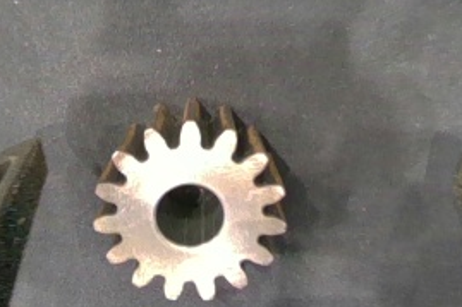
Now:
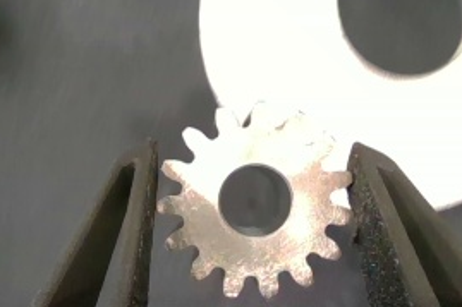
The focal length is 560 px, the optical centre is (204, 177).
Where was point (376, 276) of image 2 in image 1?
on the gripper
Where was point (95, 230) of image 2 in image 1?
on the gripper
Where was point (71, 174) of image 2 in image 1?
out of view
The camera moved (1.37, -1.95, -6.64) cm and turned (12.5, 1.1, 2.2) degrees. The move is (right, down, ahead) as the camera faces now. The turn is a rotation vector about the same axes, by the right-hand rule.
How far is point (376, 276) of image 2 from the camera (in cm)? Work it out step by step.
In image 1: it moves with the camera, so can't triangulate
Estimated depth ≈ 10.3 cm
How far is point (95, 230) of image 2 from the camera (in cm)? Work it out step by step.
In image 1: it moves with the camera, so can't triangulate
Estimated depth ≈ 9.6 cm
